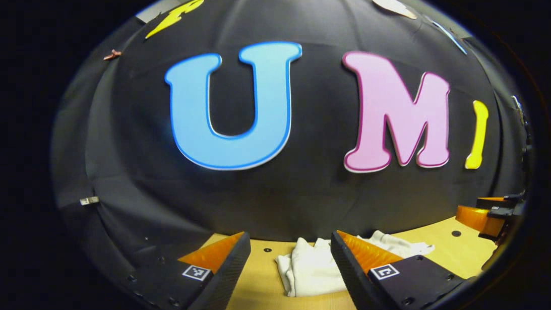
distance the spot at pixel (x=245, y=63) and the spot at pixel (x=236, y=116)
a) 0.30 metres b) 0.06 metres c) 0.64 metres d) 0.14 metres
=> d
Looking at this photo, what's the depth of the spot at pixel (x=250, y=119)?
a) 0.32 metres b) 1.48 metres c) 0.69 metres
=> a
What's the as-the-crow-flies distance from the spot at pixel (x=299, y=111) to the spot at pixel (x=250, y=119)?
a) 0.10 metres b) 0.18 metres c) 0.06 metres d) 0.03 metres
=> a
